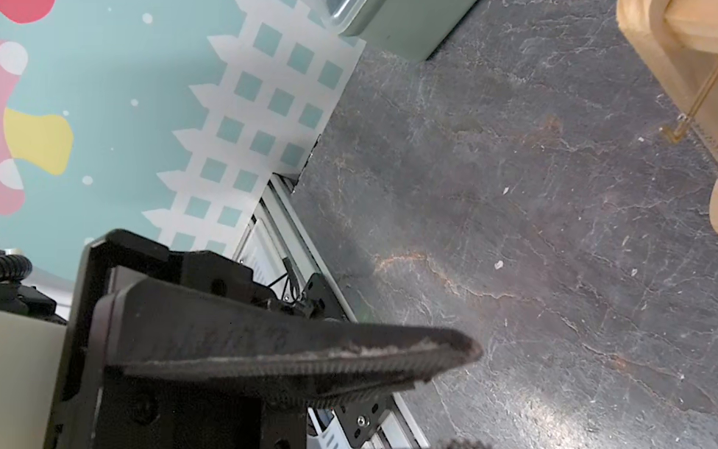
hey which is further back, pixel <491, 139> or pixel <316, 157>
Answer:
Pixel <316, 157>
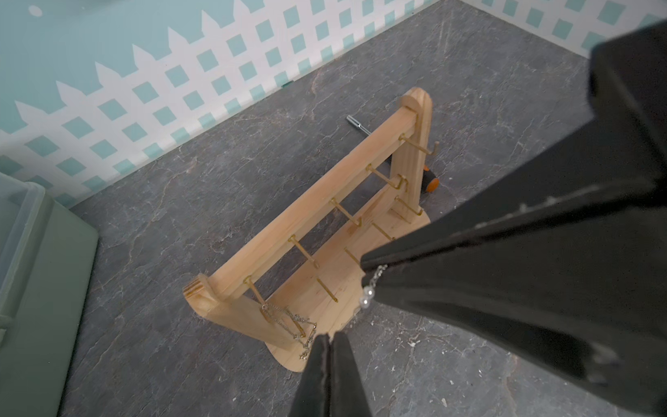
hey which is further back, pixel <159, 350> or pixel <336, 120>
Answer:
Pixel <336, 120>
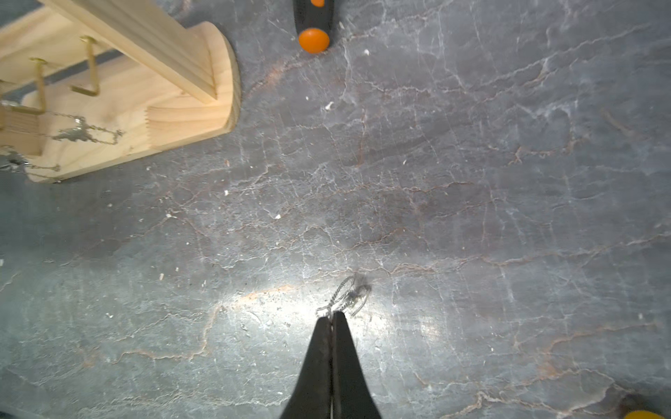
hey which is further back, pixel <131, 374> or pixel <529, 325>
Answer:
Pixel <131, 374>
